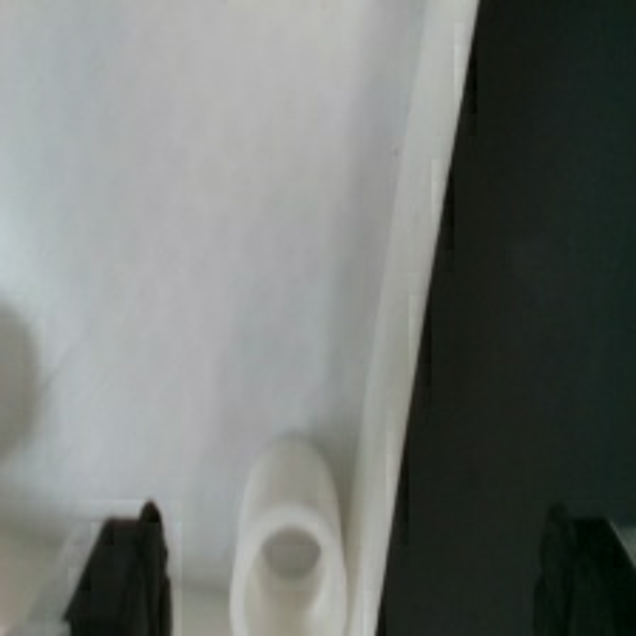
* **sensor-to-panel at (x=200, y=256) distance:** 14 cm
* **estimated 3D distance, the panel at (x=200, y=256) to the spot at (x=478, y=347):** 9 cm
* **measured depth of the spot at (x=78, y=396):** 14 cm
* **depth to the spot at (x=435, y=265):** 15 cm
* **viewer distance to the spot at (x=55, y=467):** 15 cm
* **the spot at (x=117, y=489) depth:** 15 cm
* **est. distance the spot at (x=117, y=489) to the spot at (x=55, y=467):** 2 cm
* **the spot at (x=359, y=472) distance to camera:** 15 cm
